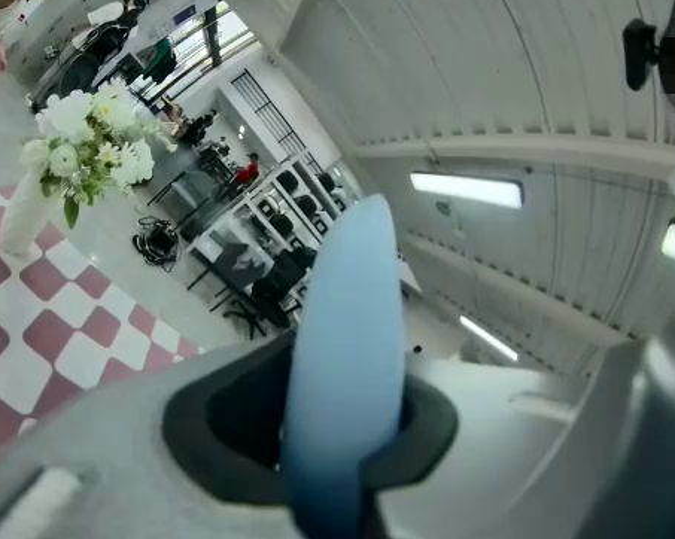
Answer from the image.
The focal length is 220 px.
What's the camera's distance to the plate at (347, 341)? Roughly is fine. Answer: 3 inches
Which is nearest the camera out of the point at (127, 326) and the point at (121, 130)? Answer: the point at (121, 130)
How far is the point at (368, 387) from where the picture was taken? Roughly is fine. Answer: 3 inches
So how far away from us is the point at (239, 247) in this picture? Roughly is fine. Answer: 72 inches
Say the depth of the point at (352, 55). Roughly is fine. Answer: 71 inches
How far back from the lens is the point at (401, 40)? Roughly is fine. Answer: 52 inches
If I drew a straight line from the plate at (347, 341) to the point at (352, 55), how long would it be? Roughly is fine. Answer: 113 inches
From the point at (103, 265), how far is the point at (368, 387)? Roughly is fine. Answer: 75 inches
